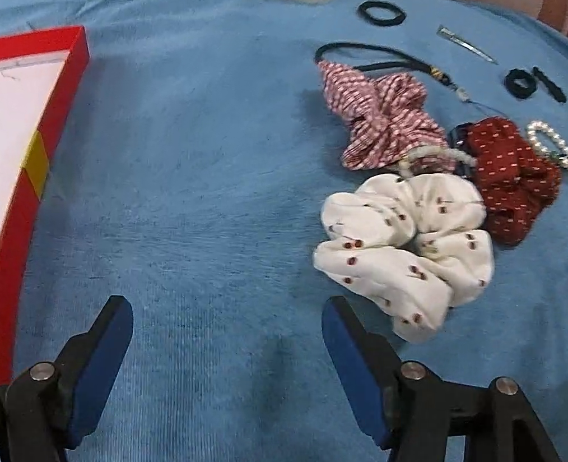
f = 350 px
Relative to the surface at (324, 67), the surface at (502, 88) is further back by 9.2 cm.
Weighing the surface at (348, 421) against the blue cloth seen at (209, 151) for camera distance, the nearer is the surface at (348, 421).
The camera depth at the tray seen at (63, 100) is 16.7 cm.
Relative to the camera, the surface at (52, 212) sits at a depth of 14.8 cm.
The camera sees the surface at (137, 184) at a depth of 16.5 cm.
Between the surface at (445, 91) and the surface at (166, 161), the one closer to the camera is the surface at (166, 161).
